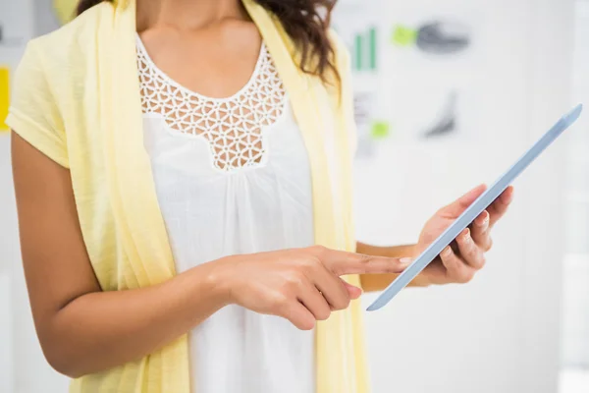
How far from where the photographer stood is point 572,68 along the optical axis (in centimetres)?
153

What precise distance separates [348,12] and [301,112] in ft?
3.08

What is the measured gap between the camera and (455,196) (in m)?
1.61

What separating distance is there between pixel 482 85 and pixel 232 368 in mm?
1139

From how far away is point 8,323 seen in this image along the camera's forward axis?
4.27ft

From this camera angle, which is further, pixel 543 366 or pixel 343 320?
pixel 543 366

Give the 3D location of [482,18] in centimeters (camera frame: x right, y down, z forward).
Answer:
(47, -44, 159)

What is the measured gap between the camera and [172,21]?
2.51 feet

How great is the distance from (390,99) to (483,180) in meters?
0.31

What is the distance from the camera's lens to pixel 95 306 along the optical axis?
65 cm

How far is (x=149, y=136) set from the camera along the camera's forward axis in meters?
0.69

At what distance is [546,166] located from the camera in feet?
5.26

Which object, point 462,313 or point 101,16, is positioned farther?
point 462,313

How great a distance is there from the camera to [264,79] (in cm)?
76

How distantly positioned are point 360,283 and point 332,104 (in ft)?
0.76

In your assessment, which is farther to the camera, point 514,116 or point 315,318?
point 514,116

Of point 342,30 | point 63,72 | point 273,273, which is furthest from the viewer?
point 342,30

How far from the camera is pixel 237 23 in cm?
80

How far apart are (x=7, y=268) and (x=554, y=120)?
1282 mm

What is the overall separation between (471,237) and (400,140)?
3.21ft

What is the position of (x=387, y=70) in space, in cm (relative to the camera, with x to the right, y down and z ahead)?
(23, -31, 158)

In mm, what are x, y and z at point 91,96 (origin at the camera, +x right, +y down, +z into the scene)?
(-214, -105, 676)

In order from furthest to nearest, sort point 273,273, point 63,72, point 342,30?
point 342,30, point 63,72, point 273,273
